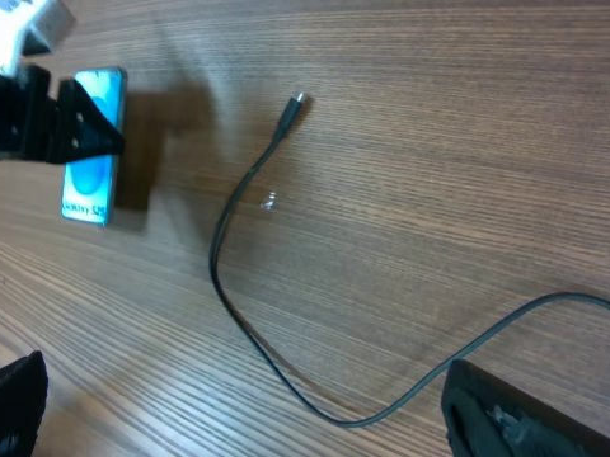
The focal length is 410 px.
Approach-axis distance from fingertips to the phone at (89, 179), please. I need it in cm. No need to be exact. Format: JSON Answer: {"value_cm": 29}
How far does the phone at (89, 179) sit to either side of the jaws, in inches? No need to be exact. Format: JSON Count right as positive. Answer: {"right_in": -6}
